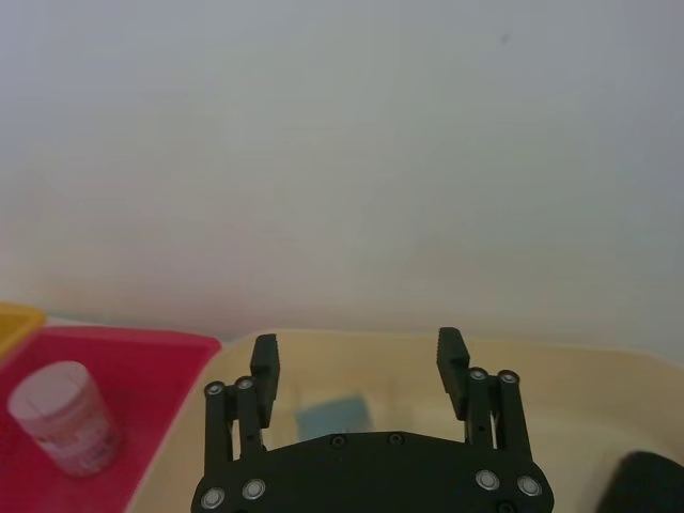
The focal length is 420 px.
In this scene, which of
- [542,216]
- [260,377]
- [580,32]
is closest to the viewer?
[260,377]

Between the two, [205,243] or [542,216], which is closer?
[542,216]

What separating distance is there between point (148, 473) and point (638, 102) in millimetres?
358

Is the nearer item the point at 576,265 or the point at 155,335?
the point at 576,265

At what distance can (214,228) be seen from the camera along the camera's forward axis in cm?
37.4

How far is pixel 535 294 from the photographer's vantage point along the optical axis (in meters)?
0.340

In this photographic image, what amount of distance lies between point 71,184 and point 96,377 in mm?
177

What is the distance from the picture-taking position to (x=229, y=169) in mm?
334

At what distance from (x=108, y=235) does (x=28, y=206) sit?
0.086m

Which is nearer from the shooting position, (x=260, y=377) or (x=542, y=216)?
(x=260, y=377)

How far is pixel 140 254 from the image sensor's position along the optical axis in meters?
0.412

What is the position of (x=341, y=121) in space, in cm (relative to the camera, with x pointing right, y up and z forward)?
(-0.2, 9.3, 28.9)

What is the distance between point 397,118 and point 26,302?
1.585 ft

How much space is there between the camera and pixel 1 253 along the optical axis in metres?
0.456

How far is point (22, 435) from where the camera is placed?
1.144 feet

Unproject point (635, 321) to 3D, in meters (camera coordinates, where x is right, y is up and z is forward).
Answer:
(0.232, -0.051, 0.331)

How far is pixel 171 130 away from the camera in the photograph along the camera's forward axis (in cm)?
32.3

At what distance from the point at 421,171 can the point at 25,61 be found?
30.9cm

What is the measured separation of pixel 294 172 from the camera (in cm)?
32.2

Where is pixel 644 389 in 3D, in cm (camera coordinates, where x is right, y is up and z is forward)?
(22.6, -10.0, 31.3)

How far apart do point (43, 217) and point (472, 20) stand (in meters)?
0.421

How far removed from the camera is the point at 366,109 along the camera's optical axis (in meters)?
0.279

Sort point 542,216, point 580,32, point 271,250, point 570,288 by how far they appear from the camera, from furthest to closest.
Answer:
point 271,250
point 570,288
point 542,216
point 580,32
